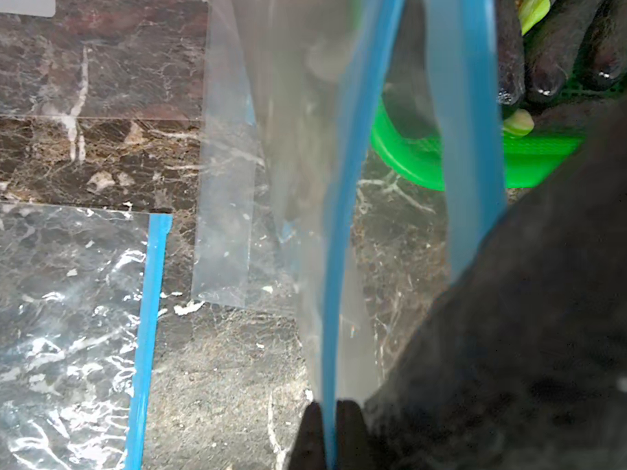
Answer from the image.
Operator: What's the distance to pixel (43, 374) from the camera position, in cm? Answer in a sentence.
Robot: From the lens, pixel (43, 374) is about 32.7cm away.
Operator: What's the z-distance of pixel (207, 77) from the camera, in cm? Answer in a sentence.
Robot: The depth at pixel (207, 77) is 32.3cm.
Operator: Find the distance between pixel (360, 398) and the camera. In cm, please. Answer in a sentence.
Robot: Seen from the camera, pixel (360, 398) lies at a depth of 37.9cm.
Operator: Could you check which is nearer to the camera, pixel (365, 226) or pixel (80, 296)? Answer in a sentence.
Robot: In this photo, of pixel (365, 226) and pixel (80, 296), the one closer to the camera is pixel (80, 296).
